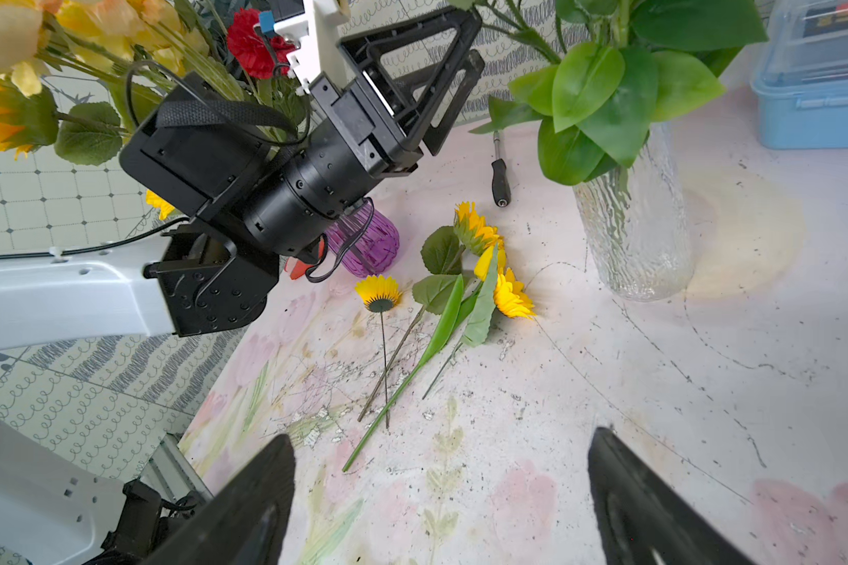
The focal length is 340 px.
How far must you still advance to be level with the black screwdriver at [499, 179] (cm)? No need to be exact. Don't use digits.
forty-four centimetres

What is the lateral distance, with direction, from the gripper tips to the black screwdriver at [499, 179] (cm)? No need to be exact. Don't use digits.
right: nine centimetres

